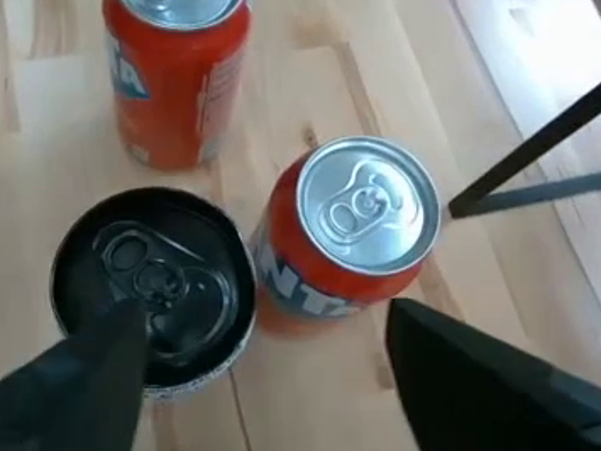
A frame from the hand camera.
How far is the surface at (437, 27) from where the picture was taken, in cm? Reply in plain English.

The distance between the lens and the surface at (437, 27) is 41 cm.

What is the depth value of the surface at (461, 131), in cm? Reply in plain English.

The camera is separated from the surface at (461, 131) by 38 cm.

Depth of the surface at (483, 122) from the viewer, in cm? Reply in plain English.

Measured from the camera, the surface at (483, 122) is 39 cm away.

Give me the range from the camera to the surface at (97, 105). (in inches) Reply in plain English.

The z-distance from the camera to the surface at (97, 105) is 13 in.

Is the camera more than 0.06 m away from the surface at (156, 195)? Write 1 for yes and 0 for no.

1

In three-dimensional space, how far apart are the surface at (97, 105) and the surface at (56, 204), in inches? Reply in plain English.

The direct distance between the surface at (97, 105) and the surface at (56, 204) works out to 3 in.

